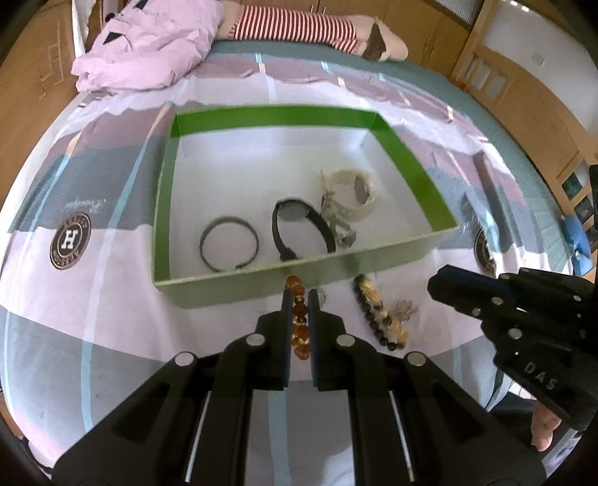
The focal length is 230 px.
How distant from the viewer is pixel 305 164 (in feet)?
0.974

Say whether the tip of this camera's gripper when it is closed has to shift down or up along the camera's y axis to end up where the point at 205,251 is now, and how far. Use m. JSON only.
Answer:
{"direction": "up", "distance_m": 0.021}

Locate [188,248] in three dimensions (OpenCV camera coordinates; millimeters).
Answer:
(-111, 10, 211)

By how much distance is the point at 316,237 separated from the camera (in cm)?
24.4

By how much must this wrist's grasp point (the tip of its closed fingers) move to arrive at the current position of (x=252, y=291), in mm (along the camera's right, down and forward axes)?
(-37, 8, 49)

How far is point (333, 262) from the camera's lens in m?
0.167

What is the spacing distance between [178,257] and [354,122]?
0.934 ft

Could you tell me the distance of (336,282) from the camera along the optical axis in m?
0.224

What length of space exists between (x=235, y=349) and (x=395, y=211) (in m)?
0.270

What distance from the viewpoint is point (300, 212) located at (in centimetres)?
23.7

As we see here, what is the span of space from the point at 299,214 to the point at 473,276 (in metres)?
0.173

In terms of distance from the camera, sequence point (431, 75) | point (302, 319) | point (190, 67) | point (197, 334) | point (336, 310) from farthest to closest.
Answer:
1. point (431, 75)
2. point (190, 67)
3. point (336, 310)
4. point (197, 334)
5. point (302, 319)

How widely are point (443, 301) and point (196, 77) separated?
61.0cm

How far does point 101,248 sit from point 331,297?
0.261m

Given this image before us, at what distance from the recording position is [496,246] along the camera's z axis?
0.989 feet

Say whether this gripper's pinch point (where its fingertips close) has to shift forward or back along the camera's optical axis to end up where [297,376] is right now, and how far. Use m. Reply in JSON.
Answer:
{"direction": "forward", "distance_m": 0.041}

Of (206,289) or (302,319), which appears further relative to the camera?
(206,289)

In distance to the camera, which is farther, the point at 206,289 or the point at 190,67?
the point at 190,67

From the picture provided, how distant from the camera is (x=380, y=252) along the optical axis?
0.178 m

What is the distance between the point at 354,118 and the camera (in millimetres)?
287

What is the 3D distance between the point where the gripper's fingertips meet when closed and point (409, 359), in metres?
0.075

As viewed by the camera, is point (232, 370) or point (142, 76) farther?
point (142, 76)

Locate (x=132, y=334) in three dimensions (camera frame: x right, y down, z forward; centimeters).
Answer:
(-15.4, 8.9, 15.8)

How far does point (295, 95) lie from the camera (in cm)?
39.9

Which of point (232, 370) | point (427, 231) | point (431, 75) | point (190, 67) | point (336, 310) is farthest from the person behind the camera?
point (431, 75)

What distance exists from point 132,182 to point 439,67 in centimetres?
177.8

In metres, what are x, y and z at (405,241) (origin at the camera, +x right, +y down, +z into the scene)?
(0.087, 0.003, 0.175)
